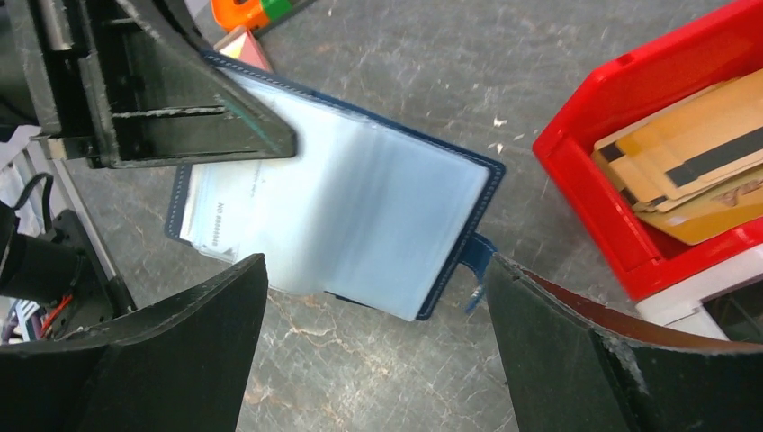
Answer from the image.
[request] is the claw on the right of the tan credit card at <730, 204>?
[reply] no
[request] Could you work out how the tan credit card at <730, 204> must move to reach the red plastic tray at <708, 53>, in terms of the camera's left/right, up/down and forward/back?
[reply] 0.004 m left; 0.090 m up; 0.010 m forward
